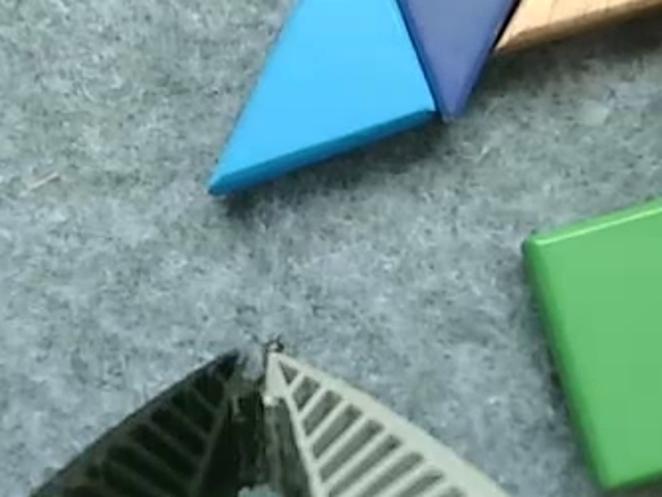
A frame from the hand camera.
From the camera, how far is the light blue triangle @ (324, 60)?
In this image, the depth of the light blue triangle @ (324, 60) is roughly 126 millimetres.
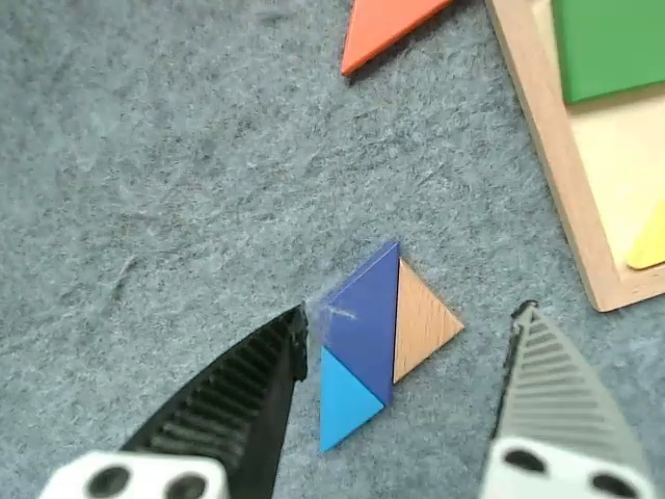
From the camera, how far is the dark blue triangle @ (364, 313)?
In this image, the depth of the dark blue triangle @ (364, 313) is roughly 171 millimetres.
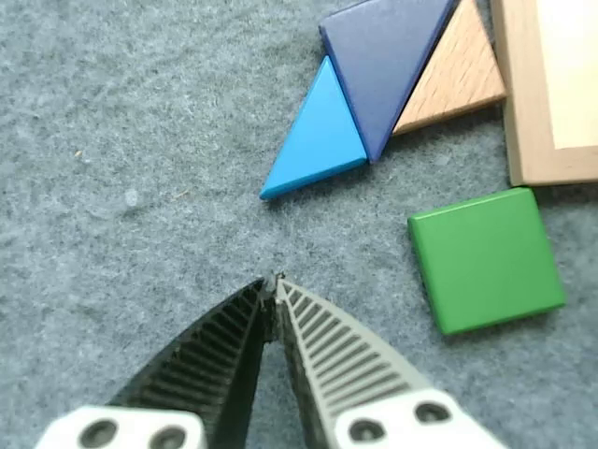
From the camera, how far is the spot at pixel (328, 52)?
In this image, the depth of the spot at pixel (328, 52) is roughly 128 millimetres.
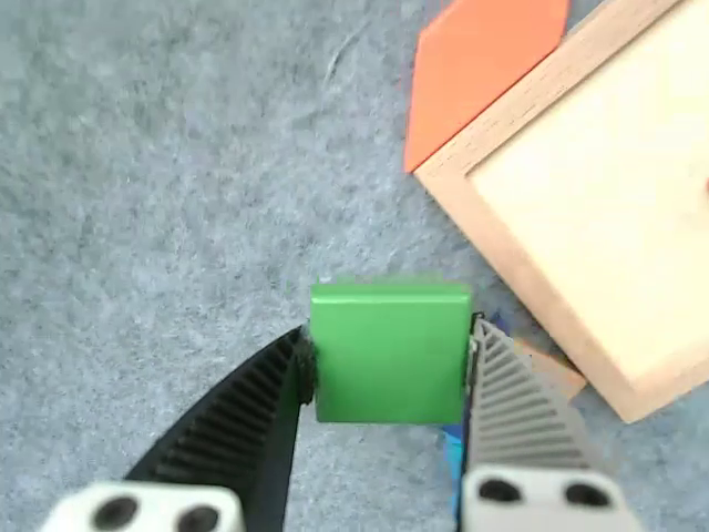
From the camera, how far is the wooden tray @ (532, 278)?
In this image, the depth of the wooden tray @ (532, 278) is roughly 154 millimetres.
